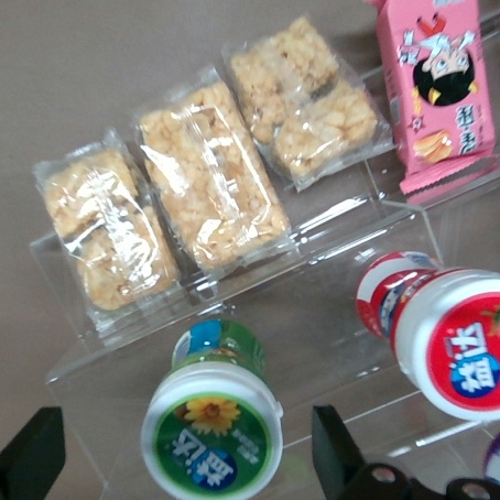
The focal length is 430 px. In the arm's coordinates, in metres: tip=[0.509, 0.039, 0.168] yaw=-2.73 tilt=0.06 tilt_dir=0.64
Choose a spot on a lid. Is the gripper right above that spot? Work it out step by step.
Lid: at (186, 454)
Spot straight below the gripper: (193, 405)
Error right in the picture ≈ -0.003 m
Error up in the picture ≈ -0.020 m
Picture right, in the arm's axes = (cos(yaw), sin(yaw)) = (cos(-2.73), sin(-2.73)) = (-0.916, -0.400)
Picture up, in the arm's axes = (-sin(yaw), cos(yaw)) = (0.400, -0.916)
Move = error right * picture right + error up * picture up = -0.003 * (-0.916, -0.400) + (-0.020) * (0.400, -0.916) = (-0.005, 0.020) m
Target = tip + move = (0.509, 0.039) + (-0.005, 0.020) = (0.504, 0.059) m
Distance to move = sqrt((-0.005)^2 + 0.020^2) = 0.021 m
Lined up (within 0.02 m)? 0.021 >= 0.02, so no
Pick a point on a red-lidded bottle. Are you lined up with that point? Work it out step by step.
Red-lidded bottle: at (478, 352)
Spot straight below the gripper: (193, 405)
Error right in the picture ≈ 0.104 m
Error up in the picture ≈ 0.019 m
Picture right, in the arm's axes = (cos(yaw), sin(yaw)) = (cos(-2.73), sin(-2.73)) = (-0.916, -0.400)
Picture up, in the arm's axes = (-sin(yaw), cos(yaw)) = (0.400, -0.916)
Move = error right * picture right + error up * picture up = 0.104 * (-0.916, -0.400) + 0.019 * (0.400, -0.916) = (-0.088, -0.059) m
Target = tip + move = (0.509, 0.039) + (-0.088, -0.059) = (0.421, -0.020) m
Distance to move = sqrt((-0.088)^2 + (-0.059)^2) = 0.106 m
Lined up (within 0.02 m)? 0.106 >= 0.02, so no
